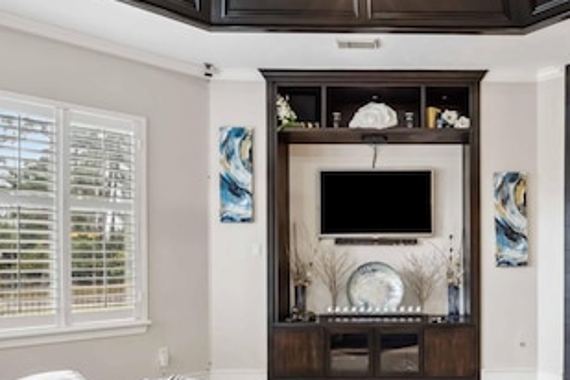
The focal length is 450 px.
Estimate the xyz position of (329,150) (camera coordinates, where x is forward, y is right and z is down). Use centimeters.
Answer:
(457, 48, -36)

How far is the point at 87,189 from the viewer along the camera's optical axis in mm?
4092

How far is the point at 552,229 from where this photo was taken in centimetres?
357

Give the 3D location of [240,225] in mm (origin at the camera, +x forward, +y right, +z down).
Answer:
(4404, -341, 360)

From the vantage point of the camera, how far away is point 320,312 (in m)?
4.33

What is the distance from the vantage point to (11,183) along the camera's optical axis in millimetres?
3865

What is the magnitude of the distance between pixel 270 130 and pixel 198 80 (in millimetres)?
755

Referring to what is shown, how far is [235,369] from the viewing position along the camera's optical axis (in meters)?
4.19

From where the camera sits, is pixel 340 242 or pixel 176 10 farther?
pixel 340 242

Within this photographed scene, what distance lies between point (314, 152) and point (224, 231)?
1136 mm

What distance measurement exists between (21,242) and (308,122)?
2.47 metres

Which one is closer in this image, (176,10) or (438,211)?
(176,10)

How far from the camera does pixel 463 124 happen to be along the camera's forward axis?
4019mm

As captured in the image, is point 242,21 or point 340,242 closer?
point 242,21

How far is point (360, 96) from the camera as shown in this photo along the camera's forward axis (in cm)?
450

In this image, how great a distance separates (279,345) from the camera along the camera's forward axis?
4.08m

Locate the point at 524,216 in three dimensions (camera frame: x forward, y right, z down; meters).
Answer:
(3.70, 2.14, 0.22)

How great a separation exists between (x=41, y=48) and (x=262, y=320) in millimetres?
2613

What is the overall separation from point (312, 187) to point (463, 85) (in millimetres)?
1692

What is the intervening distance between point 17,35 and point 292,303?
2.83m

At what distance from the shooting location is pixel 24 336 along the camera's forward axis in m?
3.69
